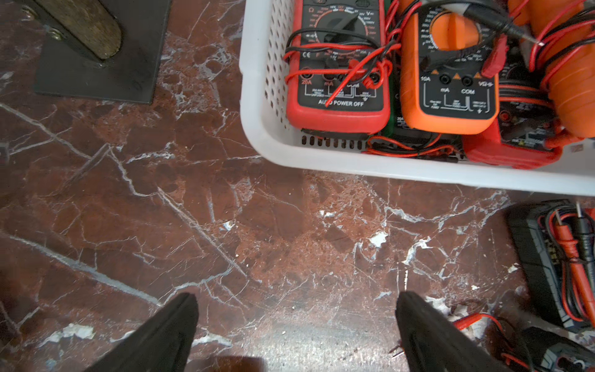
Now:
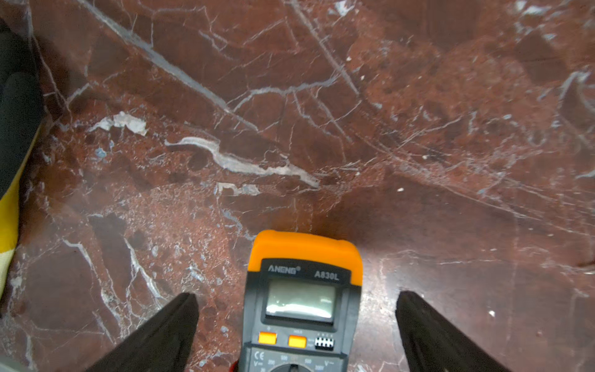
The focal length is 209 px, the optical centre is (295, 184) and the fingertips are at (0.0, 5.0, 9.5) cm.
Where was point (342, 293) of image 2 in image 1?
out of view
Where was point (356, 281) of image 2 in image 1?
out of view
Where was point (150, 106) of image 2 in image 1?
[96, 314]
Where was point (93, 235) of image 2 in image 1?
out of view
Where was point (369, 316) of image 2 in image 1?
out of view
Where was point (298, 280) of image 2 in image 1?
out of view
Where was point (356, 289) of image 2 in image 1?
out of view
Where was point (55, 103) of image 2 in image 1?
[5, 329]
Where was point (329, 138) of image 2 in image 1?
[233, 309]
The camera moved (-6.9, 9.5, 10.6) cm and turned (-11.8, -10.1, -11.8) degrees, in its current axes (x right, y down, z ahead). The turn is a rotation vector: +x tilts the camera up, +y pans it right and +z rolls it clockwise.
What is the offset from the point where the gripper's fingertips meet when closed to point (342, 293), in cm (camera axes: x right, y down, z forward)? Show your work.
Match in image 1: out of view, so can't triangulate
Estimated depth ≈ 12.0 cm
Right of the camera ≈ 2.7 cm
Down from the camera ≈ 5.9 cm
From the fingertips = (right, down, depth) - fingertips = (2.7, 5.9, 12.0) - (0.0, 5.0, 9.5) = (2.7, 0.9, 2.5) cm
Would closing now pinch that exact spot? no
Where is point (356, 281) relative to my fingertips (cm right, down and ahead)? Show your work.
Match in image 1: out of view, so can't triangulate
Estimated depth ≈ 12.1 cm
Right of the camera ≈ 3.5 cm
Down from the camera ≈ 5.2 cm
From the fingertips = (right, down, depth) - fingertips = (3.5, 5.2, 12.1) - (0.0, 5.0, 9.5) = (3.5, 0.2, 2.6) cm
Would closing now pinch that exact spot? no
